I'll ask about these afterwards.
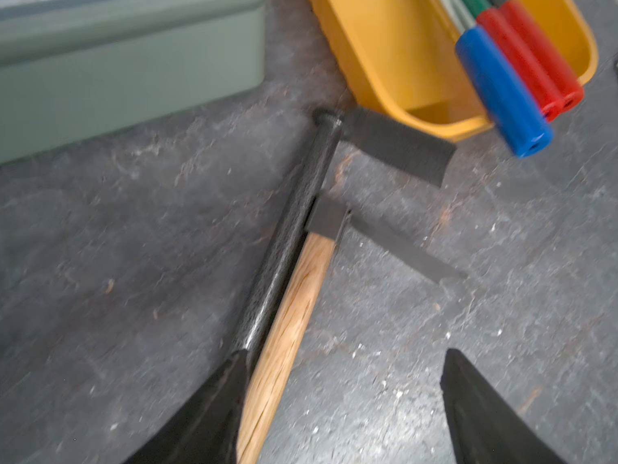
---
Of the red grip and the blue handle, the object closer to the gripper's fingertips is the blue handle.
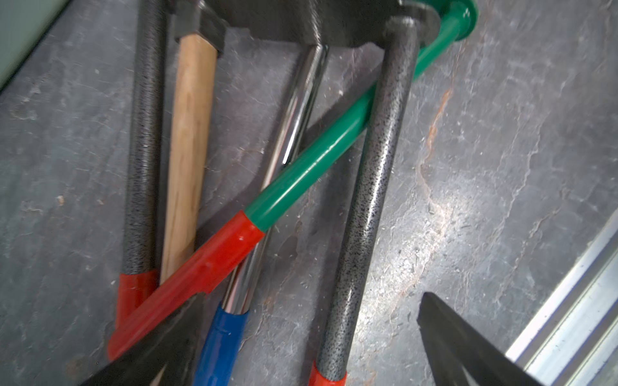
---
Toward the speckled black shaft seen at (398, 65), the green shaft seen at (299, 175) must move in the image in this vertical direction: up.
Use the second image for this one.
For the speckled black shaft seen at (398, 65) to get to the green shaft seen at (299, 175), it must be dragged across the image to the left.
